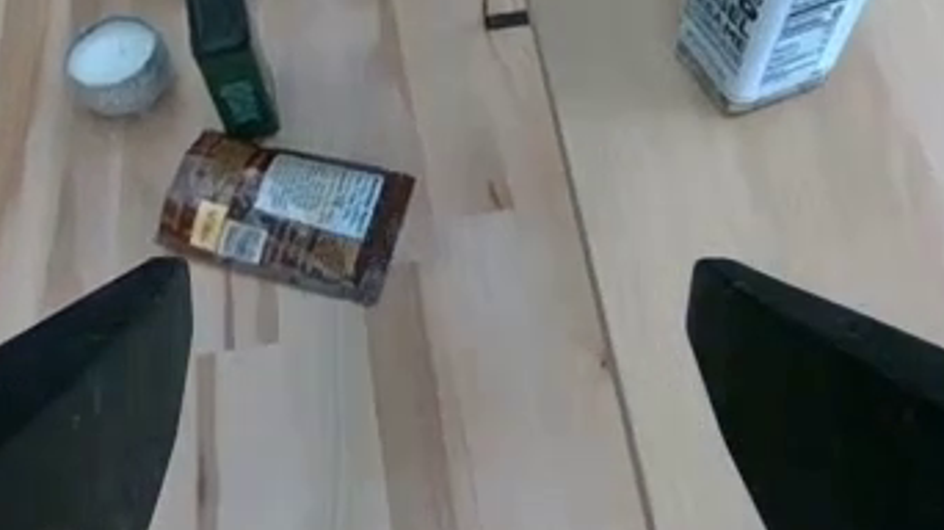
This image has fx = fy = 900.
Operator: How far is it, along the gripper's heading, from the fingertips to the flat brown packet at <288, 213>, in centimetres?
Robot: 33.9 cm
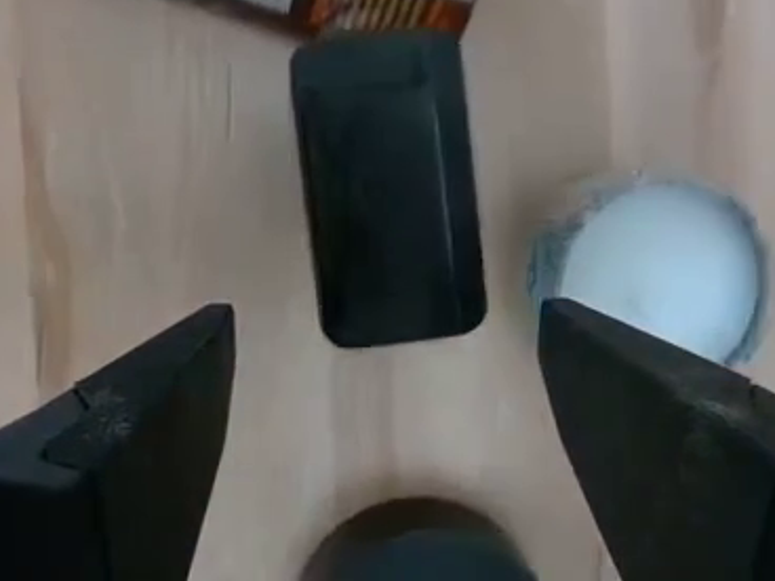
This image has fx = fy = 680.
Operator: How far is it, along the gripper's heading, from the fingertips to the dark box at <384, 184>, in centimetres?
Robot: 1.8 cm
